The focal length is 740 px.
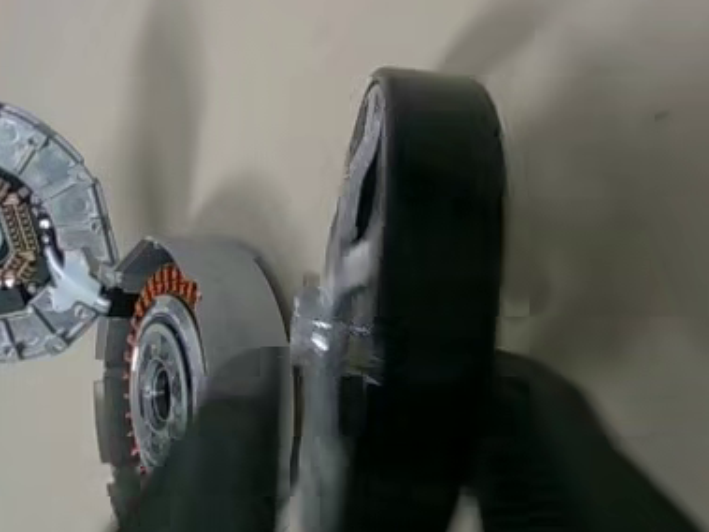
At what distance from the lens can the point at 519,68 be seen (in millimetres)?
132

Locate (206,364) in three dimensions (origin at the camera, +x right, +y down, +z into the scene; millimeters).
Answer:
(-38, 25, 187)

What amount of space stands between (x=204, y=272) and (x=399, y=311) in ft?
0.454

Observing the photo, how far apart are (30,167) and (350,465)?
18.2 cm

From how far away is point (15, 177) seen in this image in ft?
0.730

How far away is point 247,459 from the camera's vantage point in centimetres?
7.0

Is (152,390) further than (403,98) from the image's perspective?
Yes

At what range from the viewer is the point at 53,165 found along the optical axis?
22.2cm

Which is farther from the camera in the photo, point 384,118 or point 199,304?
point 199,304

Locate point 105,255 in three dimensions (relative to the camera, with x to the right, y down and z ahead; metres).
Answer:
(-0.081, -0.003, 0.236)

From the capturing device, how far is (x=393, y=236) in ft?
0.248

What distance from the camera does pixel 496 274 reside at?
77 millimetres

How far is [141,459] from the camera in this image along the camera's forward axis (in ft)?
0.758

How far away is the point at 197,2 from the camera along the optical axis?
0.853 feet

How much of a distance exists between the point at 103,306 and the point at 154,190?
70mm

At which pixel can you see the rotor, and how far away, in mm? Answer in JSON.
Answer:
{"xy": [412, 308], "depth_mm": 74}

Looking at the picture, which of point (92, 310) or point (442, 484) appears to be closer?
point (442, 484)

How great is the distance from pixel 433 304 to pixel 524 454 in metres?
0.017
